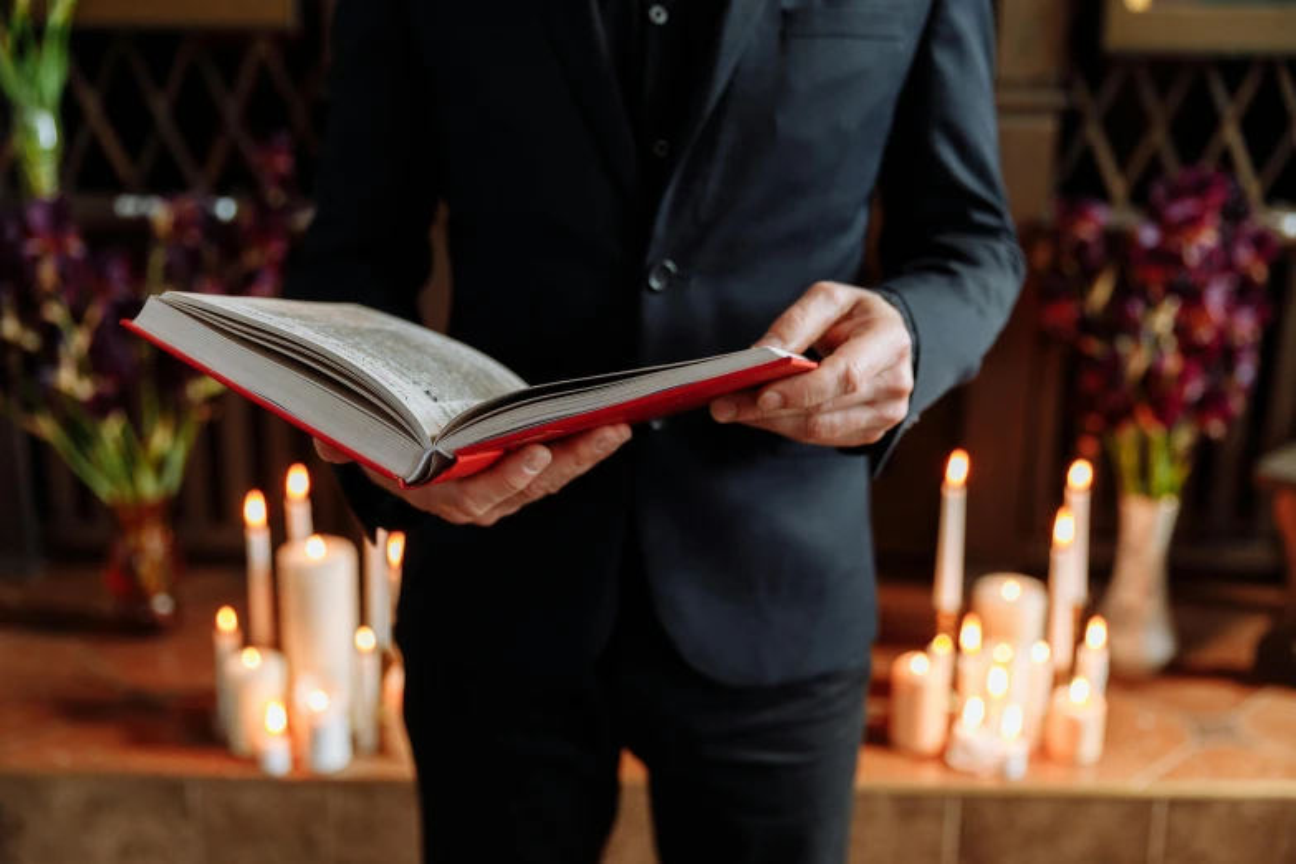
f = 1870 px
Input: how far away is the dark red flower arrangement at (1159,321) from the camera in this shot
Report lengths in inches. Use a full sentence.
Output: The depth of the dark red flower arrangement at (1159,321) is 89.3 inches.
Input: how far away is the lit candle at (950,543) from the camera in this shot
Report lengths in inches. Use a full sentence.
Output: The depth of the lit candle at (950,543) is 84.6 inches.
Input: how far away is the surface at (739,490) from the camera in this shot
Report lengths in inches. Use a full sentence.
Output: The depth of the surface at (739,490) is 55.9 inches.
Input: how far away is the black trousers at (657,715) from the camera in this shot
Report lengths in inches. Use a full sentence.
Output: The depth of the black trousers at (657,715) is 55.9 inches.
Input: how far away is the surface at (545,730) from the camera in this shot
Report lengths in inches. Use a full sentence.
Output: The depth of the surface at (545,730) is 57.2 inches.
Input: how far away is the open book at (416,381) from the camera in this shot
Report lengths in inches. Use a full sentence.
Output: The depth of the open book at (416,381) is 49.7 inches.
